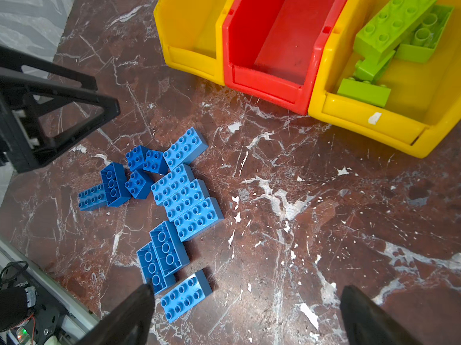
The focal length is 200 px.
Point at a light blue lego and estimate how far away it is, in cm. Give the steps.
Pixel: (189, 293)
Endpoints: (164, 311), (207, 280)
Apparent span = √((207 - 164)² + (311 - 280)²) = 53 px
Actual span ≈ 6.9 cm
Depth = focal length × actual span / apparent span = 200 × 6.9 / 53 = 26.0 cm
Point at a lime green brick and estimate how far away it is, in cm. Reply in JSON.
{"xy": [411, 52], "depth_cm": 21.4}
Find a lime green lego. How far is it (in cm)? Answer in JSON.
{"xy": [363, 92], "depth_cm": 20.8}
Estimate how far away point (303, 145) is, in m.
0.258
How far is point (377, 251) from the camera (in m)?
0.214
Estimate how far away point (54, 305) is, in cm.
35.3
